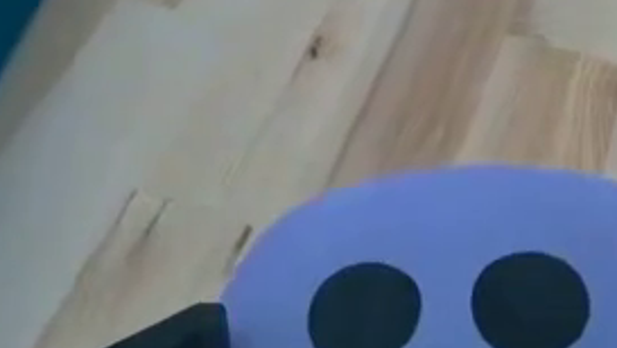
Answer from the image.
So how far away from us is the surface at (344, 279) in this picture? -> 11.2 cm
So how far away from us is the surface at (116, 274) in this picture? -> 21.3 cm
So how far away from us is the surface at (39, 267) in this picture? -> 21.7 cm
